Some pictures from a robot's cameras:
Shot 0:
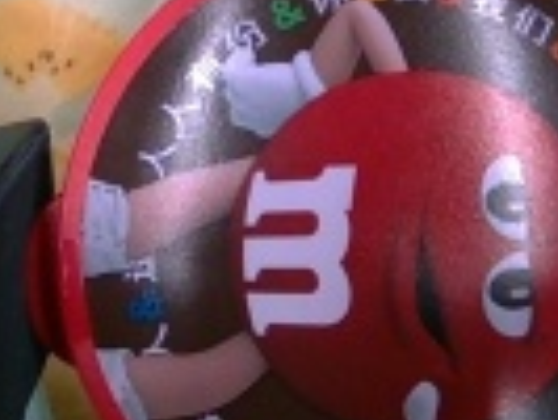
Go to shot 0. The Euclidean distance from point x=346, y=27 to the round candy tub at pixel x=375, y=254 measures 2.2 cm.
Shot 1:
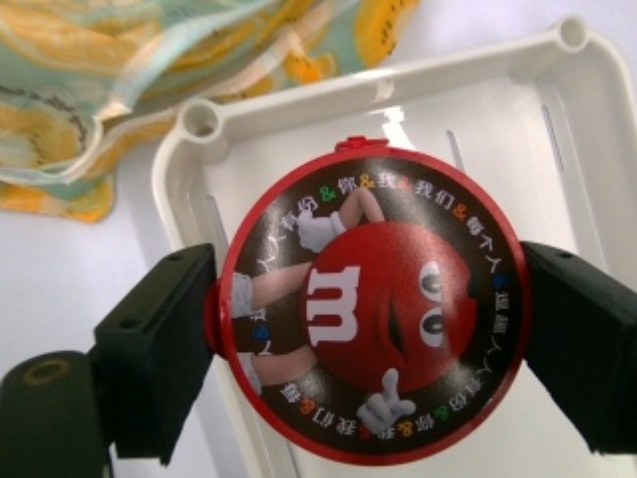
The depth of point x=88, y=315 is 18.8 cm.
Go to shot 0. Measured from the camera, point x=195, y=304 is 8.8 cm away.
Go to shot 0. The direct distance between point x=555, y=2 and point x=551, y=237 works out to 2.3 cm.
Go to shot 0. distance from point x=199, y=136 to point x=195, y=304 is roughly 1.6 cm
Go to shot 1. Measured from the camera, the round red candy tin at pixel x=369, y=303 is 8.5 cm away.
